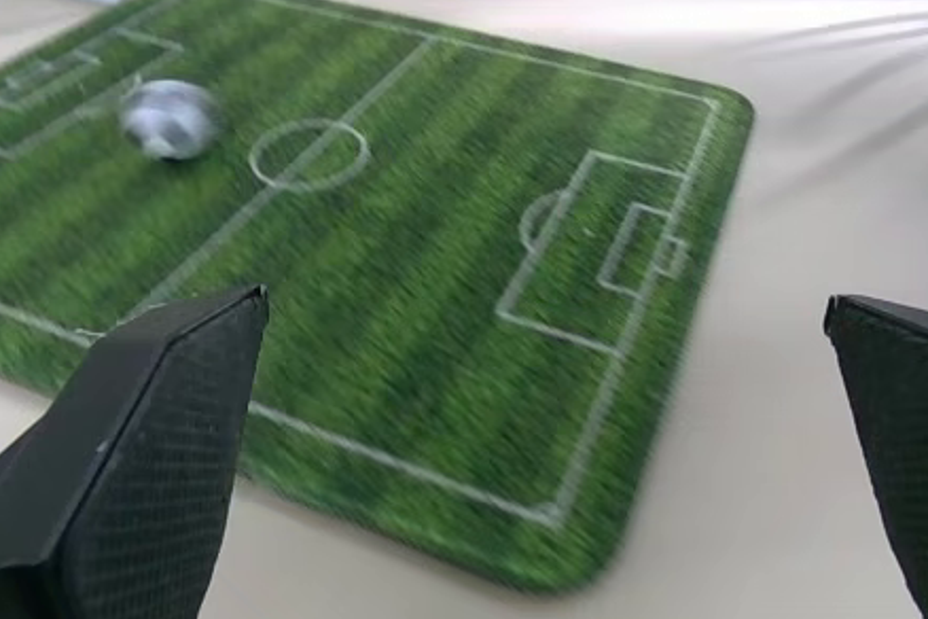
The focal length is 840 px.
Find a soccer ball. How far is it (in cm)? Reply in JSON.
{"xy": [172, 121], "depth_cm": 23.1}
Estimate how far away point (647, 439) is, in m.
0.168
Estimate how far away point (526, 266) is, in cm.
20.8
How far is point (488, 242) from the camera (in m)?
0.214
